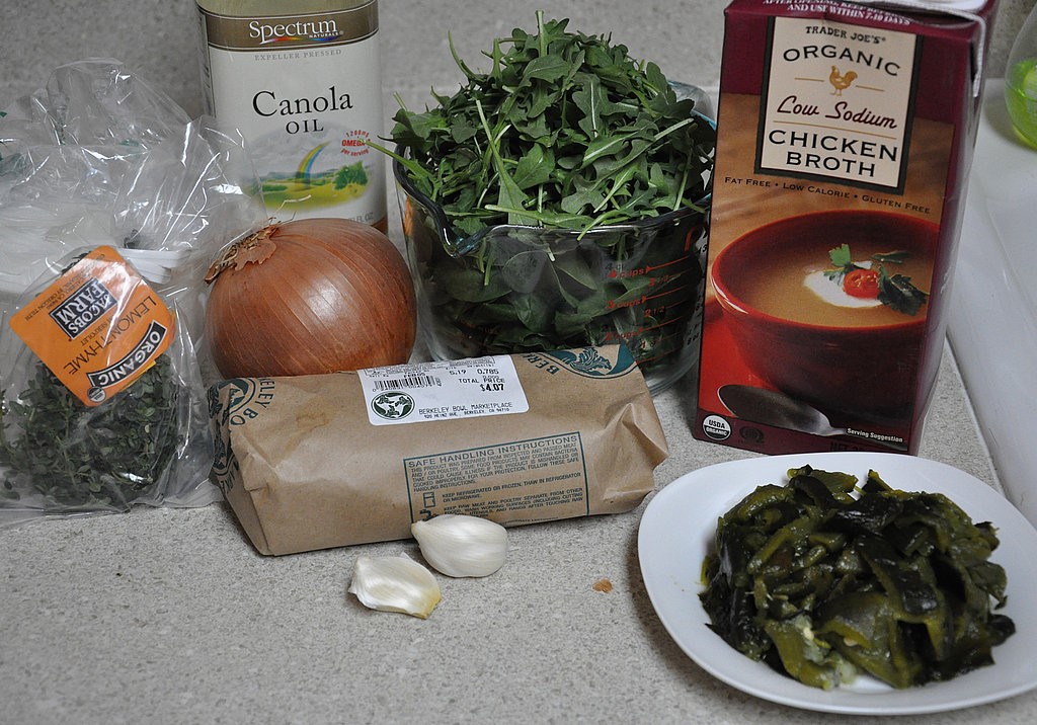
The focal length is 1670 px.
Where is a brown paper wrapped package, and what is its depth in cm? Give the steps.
Pixel: (432, 464)
Edge pixels: (215, 470), (662, 435)
Size in pixels = sqrt((662 - 215)**2 + (470 - 435)**2) = 448 px
True size ~ 18.2 cm
Distance from the camera = focal length * true size / size in pixels = 1670 * 18.2 / 448 = 67.8 cm
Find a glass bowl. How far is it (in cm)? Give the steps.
Pixel: (561, 286)
Edge pixels: (412, 269), (701, 298)
Size in pixels = sqrt((701 - 412)**2 + (298 - 269)**2) = 290 px
True size ~ 12.6 cm
Distance from the camera = focal length * true size / size in pixels = 1670 * 12.6 / 290 = 72.6 cm
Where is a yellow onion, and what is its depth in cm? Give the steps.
Pixel: (309, 301)
Edge pixels: (206, 311), (413, 291)
Size in pixels = sqrt((413 - 206)**2 + (311 - 291)**2) = 208 px
True size ~ 9.1 cm
Distance from the camera = focal length * true size / size in pixels = 1670 * 9.1 / 208 = 73.1 cm
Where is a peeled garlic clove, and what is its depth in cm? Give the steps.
Pixel: (462, 545)
Edge pixels: (411, 532), (506, 552)
Size in pixels = sqrt((506 - 411)**2 + (552 - 532)**2) = 97 px
True size ~ 3.9 cm
Distance from the camera = focal length * true size / size in pixels = 1670 * 3.9 / 97 = 67.1 cm
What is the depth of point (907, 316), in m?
0.678
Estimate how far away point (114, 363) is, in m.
0.668
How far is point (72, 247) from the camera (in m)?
0.682
